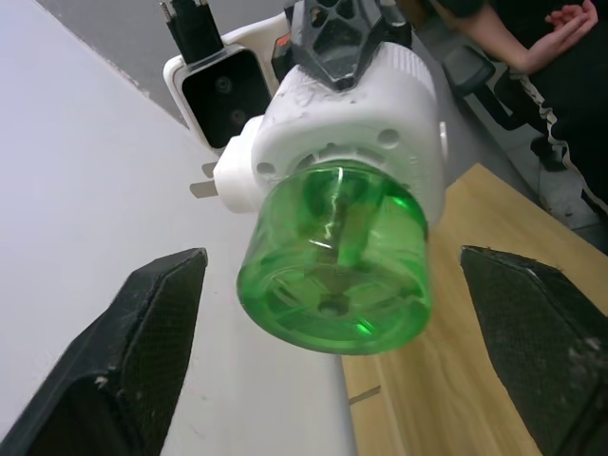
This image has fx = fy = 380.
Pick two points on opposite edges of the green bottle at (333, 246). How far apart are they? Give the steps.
True size ≈ 5.1 cm
Edges: (333, 161), (333, 352)
Apparent size = 352 - 161 = 191 px
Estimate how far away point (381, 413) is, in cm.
42.5
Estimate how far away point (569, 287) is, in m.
0.071
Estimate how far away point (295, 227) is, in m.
0.087
